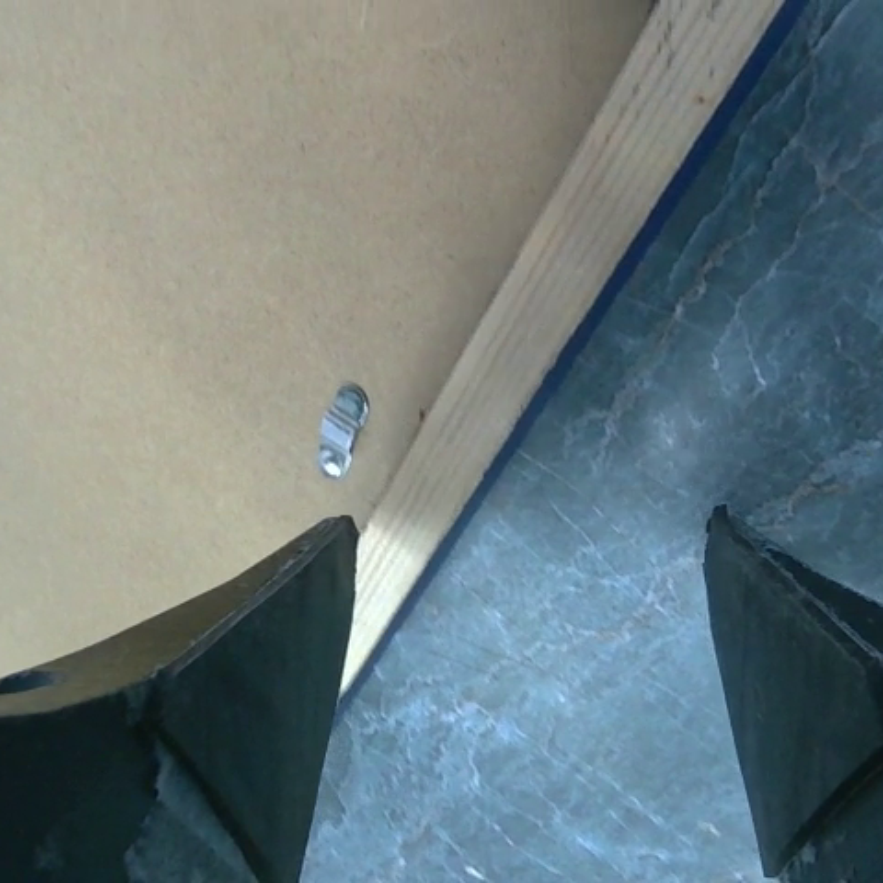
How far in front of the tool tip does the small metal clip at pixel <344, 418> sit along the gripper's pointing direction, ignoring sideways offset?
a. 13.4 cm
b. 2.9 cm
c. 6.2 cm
b
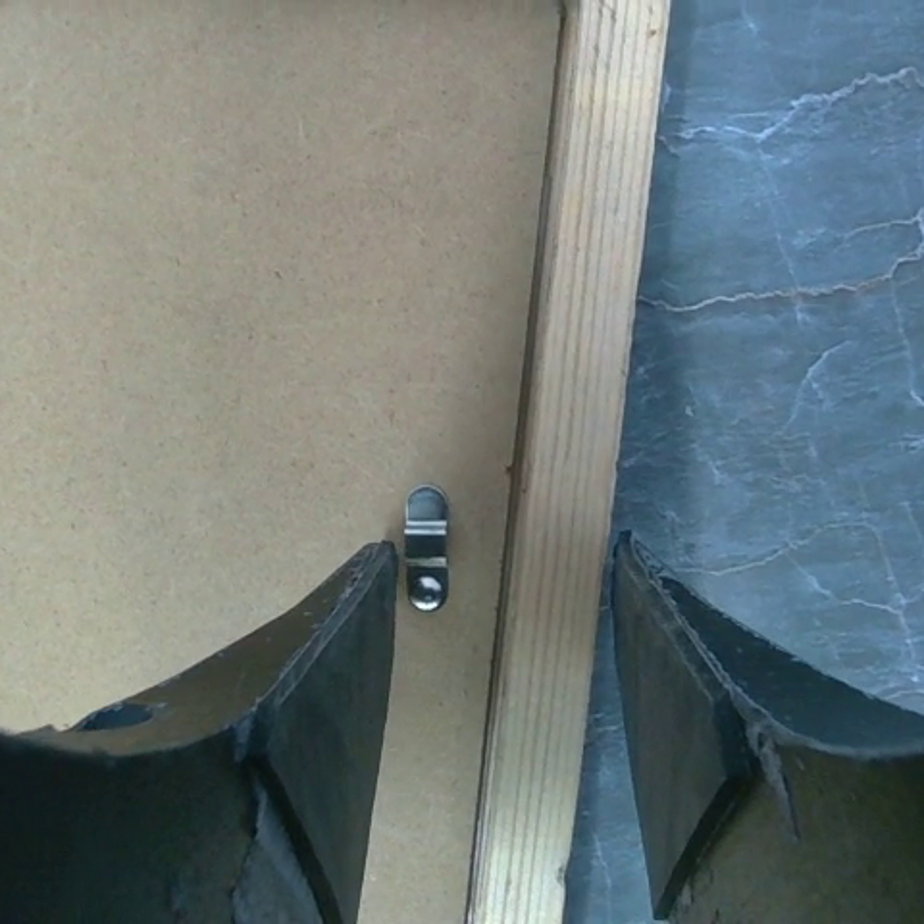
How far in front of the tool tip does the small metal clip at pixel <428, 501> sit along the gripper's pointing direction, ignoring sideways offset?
1.4 cm.
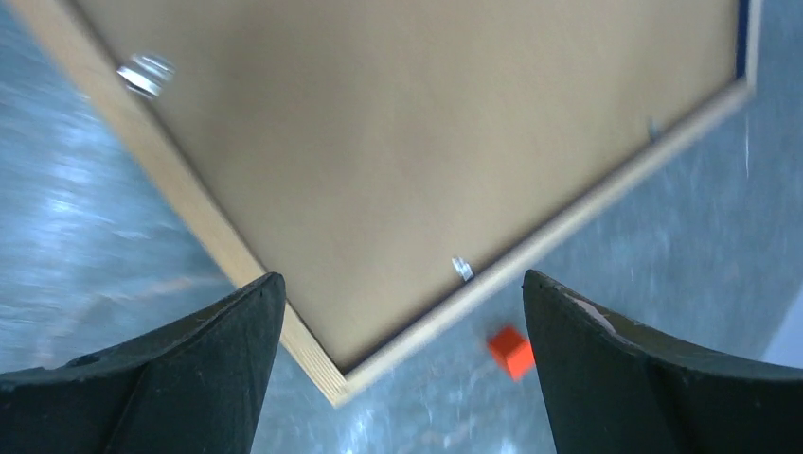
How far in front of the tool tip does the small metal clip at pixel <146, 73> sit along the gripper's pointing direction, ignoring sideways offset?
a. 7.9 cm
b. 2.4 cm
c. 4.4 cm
a
